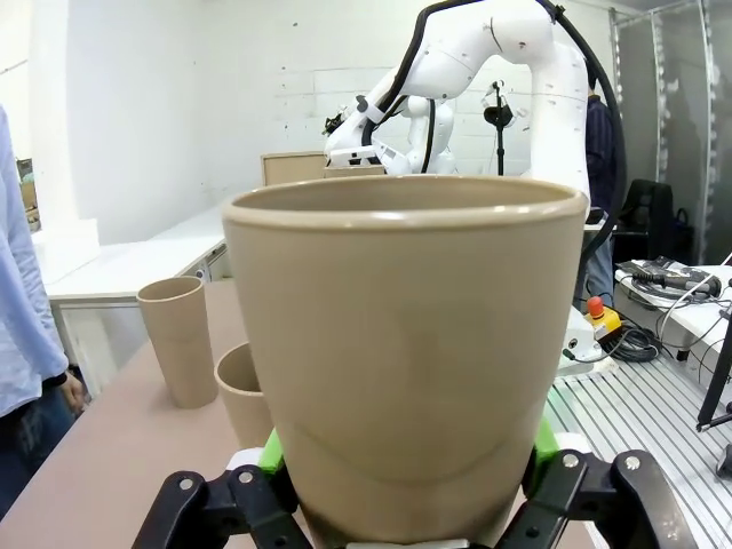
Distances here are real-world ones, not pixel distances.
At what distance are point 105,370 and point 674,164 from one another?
4110 millimetres

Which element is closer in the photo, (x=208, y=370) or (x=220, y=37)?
(x=208, y=370)

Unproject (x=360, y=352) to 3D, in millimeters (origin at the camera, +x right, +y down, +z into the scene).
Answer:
(-1, 12, 67)

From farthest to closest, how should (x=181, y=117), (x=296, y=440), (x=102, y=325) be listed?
1. (x=181, y=117)
2. (x=102, y=325)
3. (x=296, y=440)

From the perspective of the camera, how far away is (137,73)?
2011 millimetres

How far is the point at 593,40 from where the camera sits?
2.935 m

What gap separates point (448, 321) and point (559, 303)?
0.082 feet

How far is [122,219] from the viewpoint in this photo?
1996 mm

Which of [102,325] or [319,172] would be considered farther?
[319,172]

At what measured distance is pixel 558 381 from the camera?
756 millimetres

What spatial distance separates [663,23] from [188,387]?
383.6 cm

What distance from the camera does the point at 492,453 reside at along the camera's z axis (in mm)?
81

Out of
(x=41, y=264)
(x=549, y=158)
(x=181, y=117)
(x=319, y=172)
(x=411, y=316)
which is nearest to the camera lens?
(x=411, y=316)

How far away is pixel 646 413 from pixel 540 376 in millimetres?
760

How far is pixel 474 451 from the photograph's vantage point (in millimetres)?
78

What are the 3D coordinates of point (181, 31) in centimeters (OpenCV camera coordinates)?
(-139.5, -188.7, 250.7)

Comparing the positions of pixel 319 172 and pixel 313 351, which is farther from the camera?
pixel 319 172

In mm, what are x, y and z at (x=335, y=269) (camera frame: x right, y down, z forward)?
(-5, -2, 62)

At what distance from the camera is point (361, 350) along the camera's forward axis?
0.067m

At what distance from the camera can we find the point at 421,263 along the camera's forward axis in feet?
0.197

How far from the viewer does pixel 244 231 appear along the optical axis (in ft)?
0.227

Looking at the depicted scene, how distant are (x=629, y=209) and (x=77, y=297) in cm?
297.0

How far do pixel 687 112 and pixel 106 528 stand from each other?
3.703m
